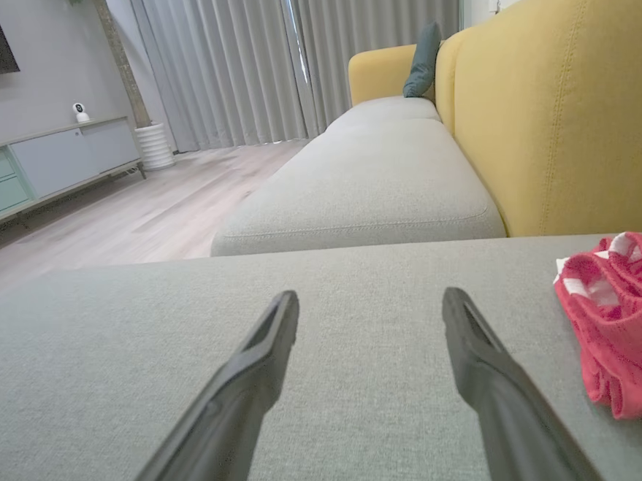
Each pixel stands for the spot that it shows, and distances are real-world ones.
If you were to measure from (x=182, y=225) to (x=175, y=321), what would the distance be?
1662 millimetres

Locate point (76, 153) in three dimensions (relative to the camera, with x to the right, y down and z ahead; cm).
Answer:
(-161.3, -57.0, 262.1)

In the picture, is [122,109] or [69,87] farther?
[122,109]

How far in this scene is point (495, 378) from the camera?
7.0cm

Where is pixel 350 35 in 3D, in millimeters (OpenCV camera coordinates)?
(279, -1884, 3456)

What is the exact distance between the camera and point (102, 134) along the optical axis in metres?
2.843

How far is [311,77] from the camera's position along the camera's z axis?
3.687 m

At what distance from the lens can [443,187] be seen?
0.676 metres

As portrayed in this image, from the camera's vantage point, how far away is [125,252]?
66.83 inches

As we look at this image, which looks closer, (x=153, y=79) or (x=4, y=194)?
(x=4, y=194)

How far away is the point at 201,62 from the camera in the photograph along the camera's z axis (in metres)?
3.889

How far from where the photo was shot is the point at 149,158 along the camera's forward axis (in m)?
3.460

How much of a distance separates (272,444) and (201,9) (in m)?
4.290

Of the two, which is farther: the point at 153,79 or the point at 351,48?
the point at 153,79

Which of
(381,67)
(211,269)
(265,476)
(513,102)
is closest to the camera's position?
(265,476)

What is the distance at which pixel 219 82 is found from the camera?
3926 millimetres

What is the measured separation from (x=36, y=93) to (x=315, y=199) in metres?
2.903

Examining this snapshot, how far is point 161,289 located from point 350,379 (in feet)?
0.938

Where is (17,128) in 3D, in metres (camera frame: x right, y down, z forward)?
(-1.935, -0.716, 2.548)

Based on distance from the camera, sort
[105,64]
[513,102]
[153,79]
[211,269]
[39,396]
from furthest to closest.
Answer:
1. [153,79]
2. [105,64]
3. [513,102]
4. [211,269]
5. [39,396]

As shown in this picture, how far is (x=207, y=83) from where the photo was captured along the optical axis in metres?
3.957

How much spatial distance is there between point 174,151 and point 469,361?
15.408 feet

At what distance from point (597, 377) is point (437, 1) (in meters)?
3.778
